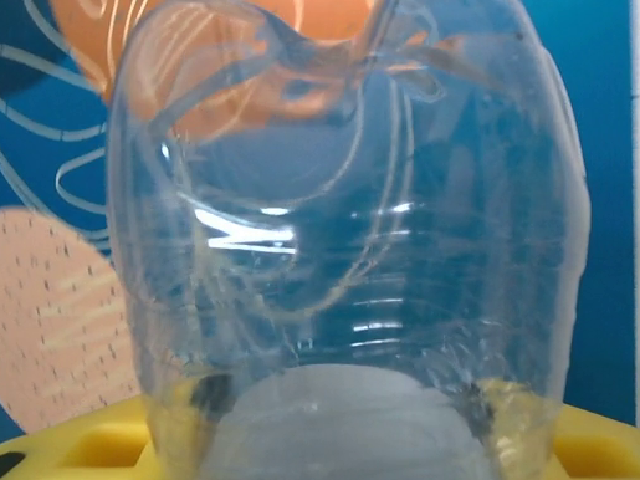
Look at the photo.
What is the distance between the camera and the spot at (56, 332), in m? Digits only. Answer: 0.294
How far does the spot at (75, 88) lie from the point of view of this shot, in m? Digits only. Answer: 0.231
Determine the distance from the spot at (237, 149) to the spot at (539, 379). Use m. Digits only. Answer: 0.149
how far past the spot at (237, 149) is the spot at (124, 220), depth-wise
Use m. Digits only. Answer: 0.030
